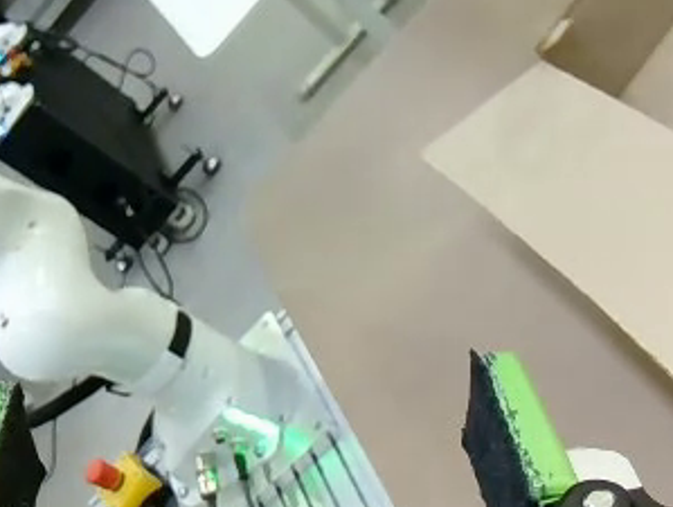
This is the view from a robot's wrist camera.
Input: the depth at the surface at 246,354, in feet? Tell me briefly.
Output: Estimated at 3.1 feet.
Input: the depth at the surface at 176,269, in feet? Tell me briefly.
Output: Estimated at 9.4 feet.
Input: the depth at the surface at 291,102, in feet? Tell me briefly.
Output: Estimated at 9.8 feet.
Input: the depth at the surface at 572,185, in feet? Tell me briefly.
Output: Estimated at 1.8 feet.
